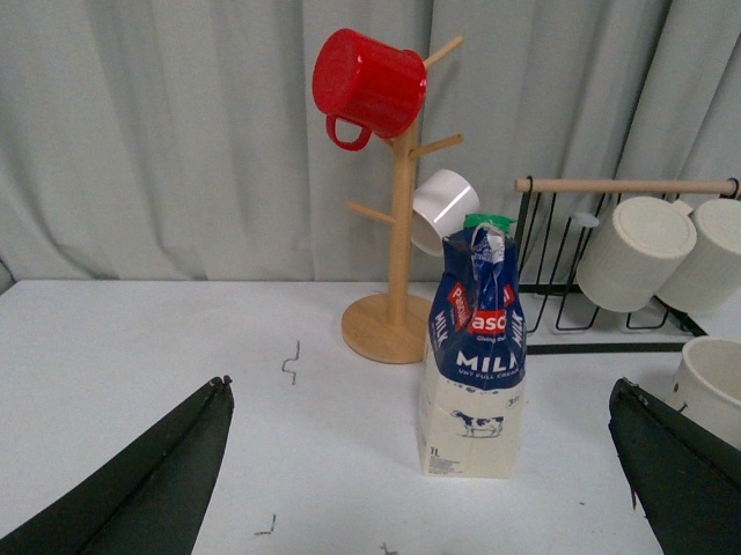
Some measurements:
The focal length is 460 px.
From the hand camera, give the cup @ 368,83's vertical offset from the gripper centerline. Reply in plain English.
Go 2.7 centimeters up.
how far left-right is the cup @ 368,83 relative to the hand
Reply in plain English.
Should be 1.0 centimeters to the left.
How much more must the gripper move forward for its fingers to be level with the cup @ 368,83? Reply in plain English.
Around 29.8 centimeters to go.
